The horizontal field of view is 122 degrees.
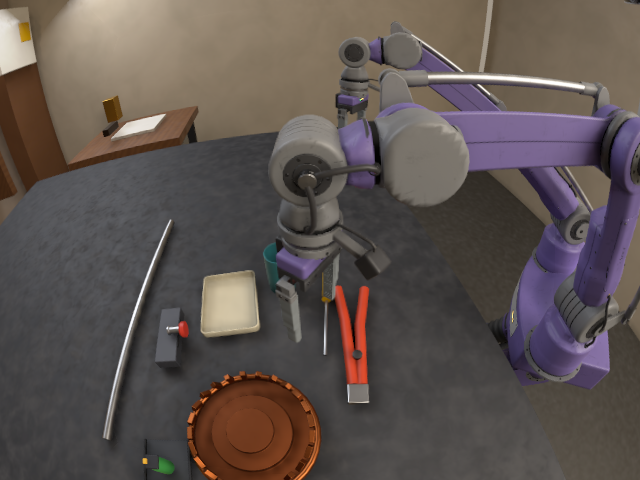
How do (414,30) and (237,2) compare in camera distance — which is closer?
(237,2)

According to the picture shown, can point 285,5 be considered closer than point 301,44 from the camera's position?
Yes

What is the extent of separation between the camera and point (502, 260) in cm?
193.1

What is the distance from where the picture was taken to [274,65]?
2.189 metres

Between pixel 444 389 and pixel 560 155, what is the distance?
0.466 meters

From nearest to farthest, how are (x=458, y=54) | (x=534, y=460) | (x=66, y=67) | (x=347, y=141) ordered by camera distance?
(x=347, y=141)
(x=534, y=460)
(x=66, y=67)
(x=458, y=54)

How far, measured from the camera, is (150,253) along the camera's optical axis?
79.7 centimetres

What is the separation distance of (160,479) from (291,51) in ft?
8.749

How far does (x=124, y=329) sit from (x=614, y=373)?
2.514 metres

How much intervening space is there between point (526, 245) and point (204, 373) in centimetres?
246.7

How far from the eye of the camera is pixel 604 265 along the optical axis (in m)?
0.320

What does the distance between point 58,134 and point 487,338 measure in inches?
135.54

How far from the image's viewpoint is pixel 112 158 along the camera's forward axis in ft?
5.010

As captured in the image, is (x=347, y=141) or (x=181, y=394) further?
(x=181, y=394)

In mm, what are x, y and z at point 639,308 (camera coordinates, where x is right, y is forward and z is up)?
(2379, 1267, -510)

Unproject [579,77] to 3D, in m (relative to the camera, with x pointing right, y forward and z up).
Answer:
(2.093, 1.509, 1.311)

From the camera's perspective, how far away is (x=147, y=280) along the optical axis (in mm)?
690

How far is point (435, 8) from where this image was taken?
2.019 metres

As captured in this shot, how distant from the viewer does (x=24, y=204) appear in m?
1.059

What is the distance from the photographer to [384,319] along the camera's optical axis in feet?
2.109

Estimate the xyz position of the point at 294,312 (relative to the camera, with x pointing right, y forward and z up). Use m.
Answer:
(-0.030, 0.349, -0.086)

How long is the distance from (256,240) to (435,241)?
63.65 inches

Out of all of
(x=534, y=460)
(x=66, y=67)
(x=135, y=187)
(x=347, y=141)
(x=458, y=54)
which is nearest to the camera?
(x=347, y=141)
